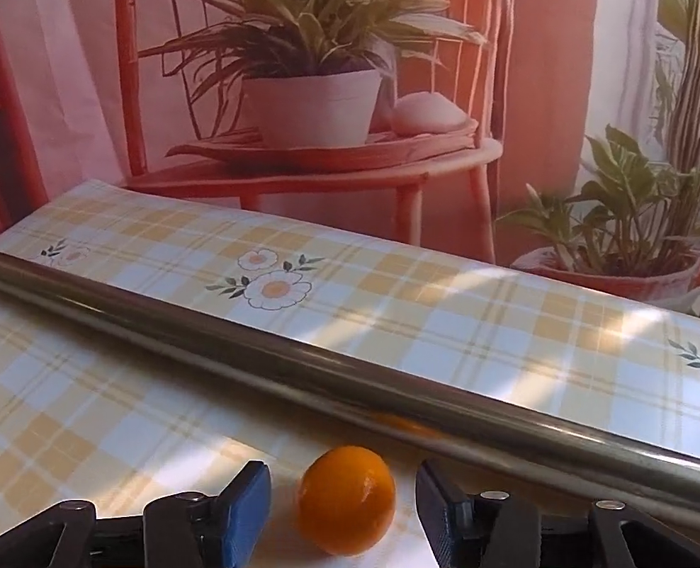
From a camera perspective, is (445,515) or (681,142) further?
(681,142)

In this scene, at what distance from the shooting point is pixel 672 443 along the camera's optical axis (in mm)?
200

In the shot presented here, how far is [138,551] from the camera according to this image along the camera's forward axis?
0.267ft

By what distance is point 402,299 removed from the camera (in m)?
0.301

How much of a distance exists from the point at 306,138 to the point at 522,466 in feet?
1.459

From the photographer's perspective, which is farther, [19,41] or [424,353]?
[19,41]

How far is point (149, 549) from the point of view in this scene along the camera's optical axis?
0.071 meters

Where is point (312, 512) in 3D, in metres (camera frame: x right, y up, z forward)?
(-0.010, -0.064, 0.138)

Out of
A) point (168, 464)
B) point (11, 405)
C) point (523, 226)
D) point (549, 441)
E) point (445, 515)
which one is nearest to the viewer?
point (445, 515)

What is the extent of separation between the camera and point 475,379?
0.244 metres

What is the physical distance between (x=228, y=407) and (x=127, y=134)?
0.412 meters

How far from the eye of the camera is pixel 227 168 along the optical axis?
565mm

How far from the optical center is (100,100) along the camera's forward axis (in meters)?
0.497

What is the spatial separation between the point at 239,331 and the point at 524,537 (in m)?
0.182

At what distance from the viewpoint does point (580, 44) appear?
1.728 ft

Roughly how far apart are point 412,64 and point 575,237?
0.335 m

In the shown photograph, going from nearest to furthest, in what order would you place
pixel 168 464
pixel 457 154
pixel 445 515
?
1. pixel 445 515
2. pixel 168 464
3. pixel 457 154

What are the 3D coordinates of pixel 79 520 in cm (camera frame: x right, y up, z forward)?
(-4.7, -4.0, 7.6)

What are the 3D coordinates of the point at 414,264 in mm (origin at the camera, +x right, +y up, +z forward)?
(40, 13, 334)

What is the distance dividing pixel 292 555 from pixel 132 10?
0.504m

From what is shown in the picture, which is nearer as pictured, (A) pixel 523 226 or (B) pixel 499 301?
(B) pixel 499 301

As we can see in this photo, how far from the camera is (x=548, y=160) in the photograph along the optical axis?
24.26 inches

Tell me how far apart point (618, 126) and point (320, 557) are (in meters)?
0.626
